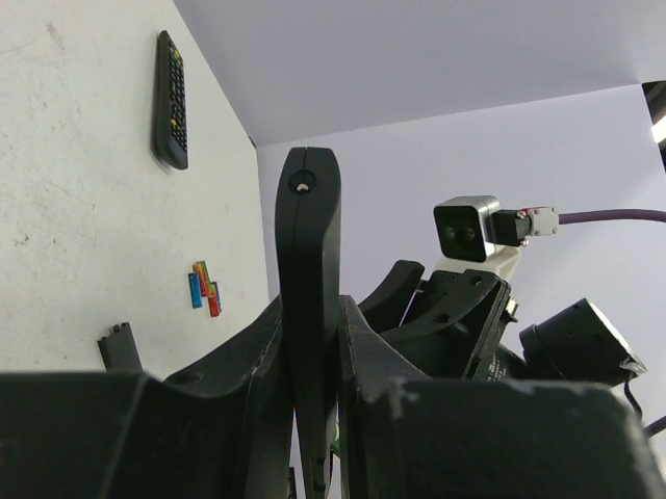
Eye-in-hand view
Query: Guess how far pixel x=247, y=312 is from the lens.
A. 149.2 centimeters B. 70.0 centimeters C. 318.0 centimeters
Result: B
Query: I want to know how far pixel x=180, y=127 is from the camera.
A. 26.2 centimeters B. 47.9 centimeters C. 87.6 centimeters D. 14.3 centimeters
Result: B
Query: Could you check which is nearer to the camera, pixel x=24, y=99 or pixel x=663, y=382?
A. pixel x=663, y=382 B. pixel x=24, y=99
Result: B
Query: Is pixel x=196, y=87 more remote from the camera than pixel x=625, y=173?
A. No B. Yes
Result: A
Query: Distance from camera to pixel x=145, y=134: does it exceed 97 centimeters?
A. Yes B. No
Result: B
Query: Distance between pixel x=145, y=134 and pixel x=625, y=173 please
A. 182.6 centimeters B. 95.0 centimeters C. 351.1 centimeters D. 49.4 centimeters
Result: B
